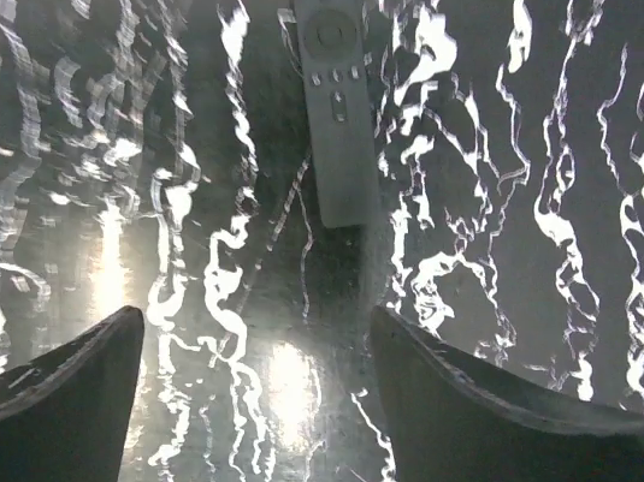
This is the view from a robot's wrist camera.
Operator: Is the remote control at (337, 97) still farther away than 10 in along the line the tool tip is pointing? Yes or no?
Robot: no
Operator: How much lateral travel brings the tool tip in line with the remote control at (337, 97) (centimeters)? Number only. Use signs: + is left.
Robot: -5.0
